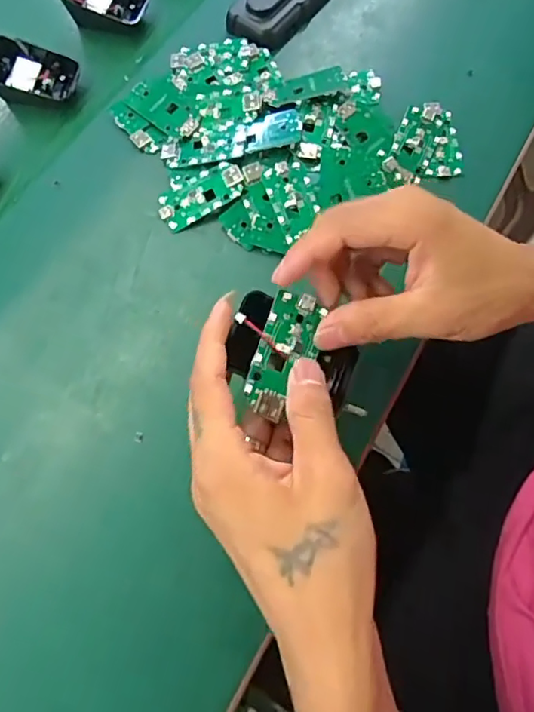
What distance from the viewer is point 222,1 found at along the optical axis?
0.430m

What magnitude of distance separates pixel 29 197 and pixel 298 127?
20.7 cm

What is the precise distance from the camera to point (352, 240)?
0.844 feet

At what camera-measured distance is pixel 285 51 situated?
1.336ft

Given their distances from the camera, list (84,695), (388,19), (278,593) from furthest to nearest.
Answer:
(388,19) → (84,695) → (278,593)

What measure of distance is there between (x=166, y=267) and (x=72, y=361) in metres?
0.086

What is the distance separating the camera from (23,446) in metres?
0.359

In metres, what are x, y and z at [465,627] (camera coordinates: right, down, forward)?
(0.167, 0.210, 0.516)

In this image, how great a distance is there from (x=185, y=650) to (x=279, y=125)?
0.327 meters

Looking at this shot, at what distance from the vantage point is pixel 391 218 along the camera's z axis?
0.253 metres

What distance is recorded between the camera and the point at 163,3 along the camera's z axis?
44.5 centimetres

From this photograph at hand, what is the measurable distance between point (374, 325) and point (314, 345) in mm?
32

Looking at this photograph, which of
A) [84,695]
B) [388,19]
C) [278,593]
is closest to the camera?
[278,593]

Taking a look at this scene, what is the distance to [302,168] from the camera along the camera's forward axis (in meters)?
0.369

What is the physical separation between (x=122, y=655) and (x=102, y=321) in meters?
0.185

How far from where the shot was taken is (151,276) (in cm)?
37.6

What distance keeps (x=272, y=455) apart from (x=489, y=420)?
31.3 cm

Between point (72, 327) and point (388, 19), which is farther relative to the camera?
point (388, 19)

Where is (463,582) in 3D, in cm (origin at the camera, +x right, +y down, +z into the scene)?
(17.1, 18.0, 52.4)

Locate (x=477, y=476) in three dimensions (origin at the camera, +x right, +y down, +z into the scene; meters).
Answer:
(0.196, 0.098, 0.537)

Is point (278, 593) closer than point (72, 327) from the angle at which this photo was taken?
Yes

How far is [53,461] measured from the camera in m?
0.357
